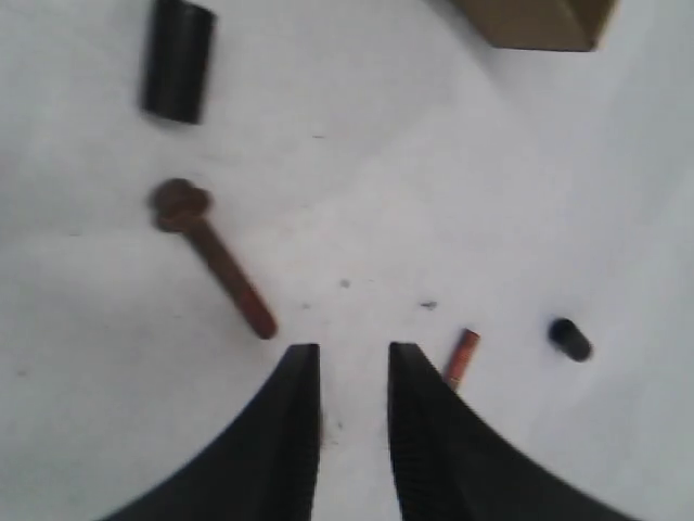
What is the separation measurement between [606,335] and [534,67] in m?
0.233

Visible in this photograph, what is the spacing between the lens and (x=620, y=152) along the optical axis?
1.145 ft

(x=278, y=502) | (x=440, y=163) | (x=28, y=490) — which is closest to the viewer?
(x=278, y=502)

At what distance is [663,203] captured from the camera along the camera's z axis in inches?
15.96

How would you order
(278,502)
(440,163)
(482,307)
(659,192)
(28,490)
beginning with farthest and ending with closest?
(659,192), (482,307), (440,163), (28,490), (278,502)

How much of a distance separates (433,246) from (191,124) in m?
0.140

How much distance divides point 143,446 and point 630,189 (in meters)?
0.337

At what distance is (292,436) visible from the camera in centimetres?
8.0

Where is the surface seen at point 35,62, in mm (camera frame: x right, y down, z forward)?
(-85, -47, 146)

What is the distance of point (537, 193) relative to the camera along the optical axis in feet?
1.003

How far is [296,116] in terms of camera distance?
0.199 metres

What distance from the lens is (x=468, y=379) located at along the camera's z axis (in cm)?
31.6

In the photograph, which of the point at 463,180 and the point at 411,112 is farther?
the point at 463,180

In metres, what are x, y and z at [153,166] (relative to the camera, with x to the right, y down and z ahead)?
(-0.062, -0.023, 0.173)

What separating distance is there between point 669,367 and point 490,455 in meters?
0.520

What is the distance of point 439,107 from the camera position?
24.2 centimetres

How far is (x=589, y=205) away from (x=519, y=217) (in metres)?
0.071

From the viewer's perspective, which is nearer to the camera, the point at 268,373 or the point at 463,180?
the point at 268,373

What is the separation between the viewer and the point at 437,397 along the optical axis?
0.296 ft

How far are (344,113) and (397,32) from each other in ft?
0.132

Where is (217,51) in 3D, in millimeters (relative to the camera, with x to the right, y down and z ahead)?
(-42, -61, 175)

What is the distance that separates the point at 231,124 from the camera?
18.5 cm
